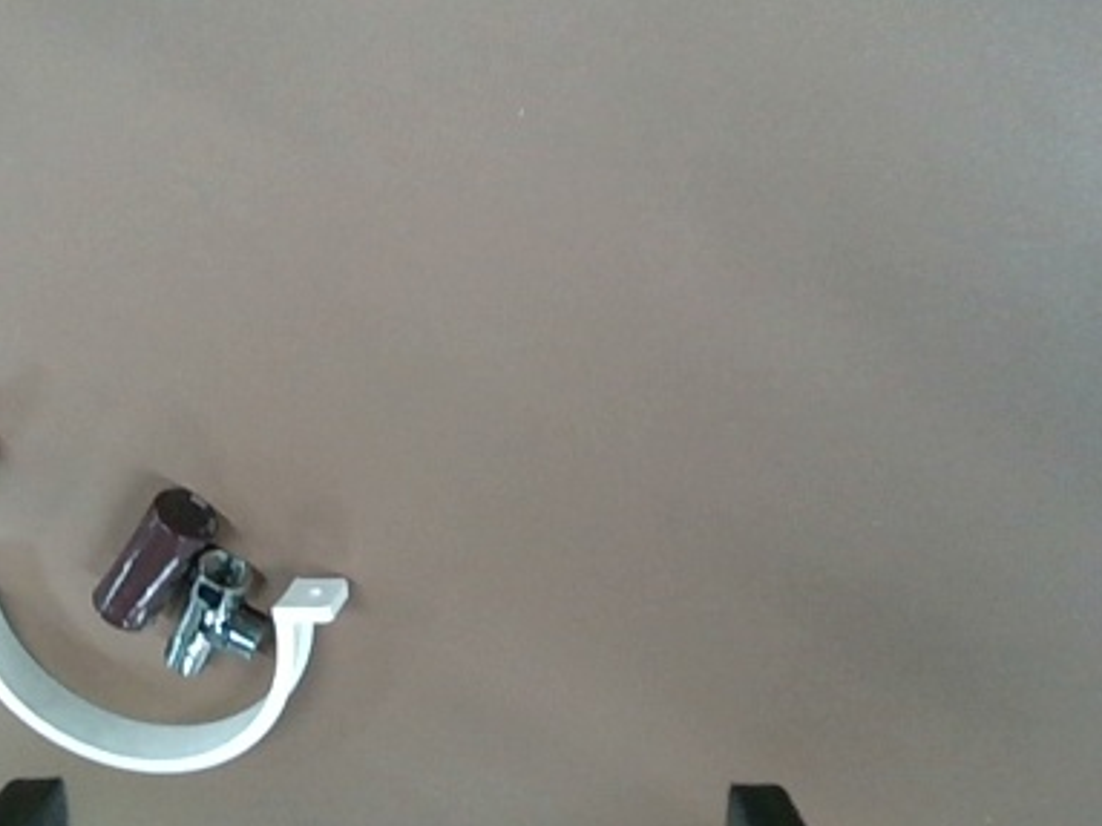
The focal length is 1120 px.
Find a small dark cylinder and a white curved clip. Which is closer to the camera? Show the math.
Small dark cylinder: pixel (156, 556), depth ≈ 45.6 cm
White curved clip: pixel (130, 712), depth ≈ 52.6 cm
Depths: 45.6 < 52.6
Answer: small dark cylinder
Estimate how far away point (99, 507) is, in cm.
48.3
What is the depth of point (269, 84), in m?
0.40
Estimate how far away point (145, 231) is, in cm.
42.8
